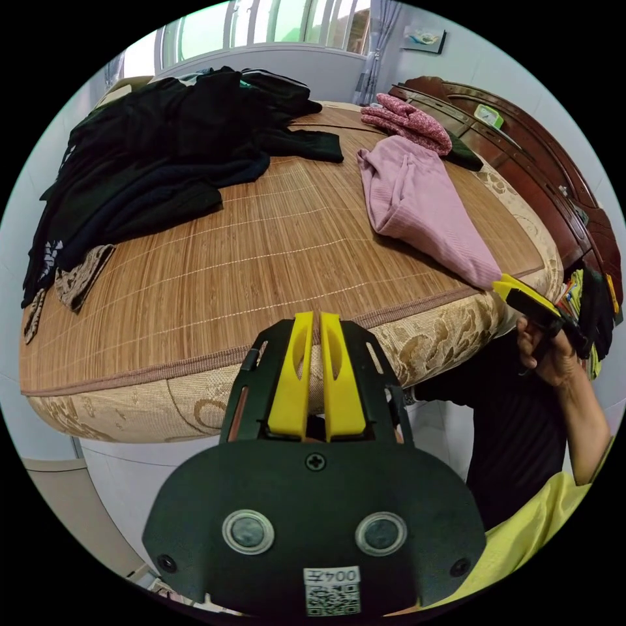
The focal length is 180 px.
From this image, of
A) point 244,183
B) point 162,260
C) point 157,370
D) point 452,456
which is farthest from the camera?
point 452,456

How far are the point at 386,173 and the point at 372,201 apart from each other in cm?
16.2

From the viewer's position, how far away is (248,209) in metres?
0.315

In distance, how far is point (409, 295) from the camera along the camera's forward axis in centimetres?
26.9

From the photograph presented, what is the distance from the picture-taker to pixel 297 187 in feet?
1.167

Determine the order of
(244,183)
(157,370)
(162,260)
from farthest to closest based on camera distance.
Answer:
(244,183) > (162,260) > (157,370)

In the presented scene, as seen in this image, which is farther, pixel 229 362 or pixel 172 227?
pixel 172 227

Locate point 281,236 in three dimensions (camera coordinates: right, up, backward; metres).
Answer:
(-0.056, 0.139, -0.293)

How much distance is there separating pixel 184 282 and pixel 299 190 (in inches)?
11.92

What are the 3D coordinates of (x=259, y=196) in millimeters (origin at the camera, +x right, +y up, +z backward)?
(-118, 261, -335)

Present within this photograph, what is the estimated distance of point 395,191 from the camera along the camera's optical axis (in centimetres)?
33.0

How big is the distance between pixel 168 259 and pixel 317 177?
0.382 m

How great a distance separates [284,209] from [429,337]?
1.138 feet

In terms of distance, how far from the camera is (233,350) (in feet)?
0.699

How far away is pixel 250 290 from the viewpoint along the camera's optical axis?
0.815ft

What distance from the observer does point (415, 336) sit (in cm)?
25.0

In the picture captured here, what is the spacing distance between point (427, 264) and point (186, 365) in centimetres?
42.1

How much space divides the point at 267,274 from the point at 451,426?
4.628ft

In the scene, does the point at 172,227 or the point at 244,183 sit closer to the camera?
the point at 172,227

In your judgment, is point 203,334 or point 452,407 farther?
point 452,407

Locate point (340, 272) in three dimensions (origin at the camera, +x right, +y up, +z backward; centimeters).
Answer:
(4.0, 6.9, -27.2)

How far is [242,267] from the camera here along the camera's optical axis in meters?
0.262

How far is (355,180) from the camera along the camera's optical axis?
39.2 centimetres
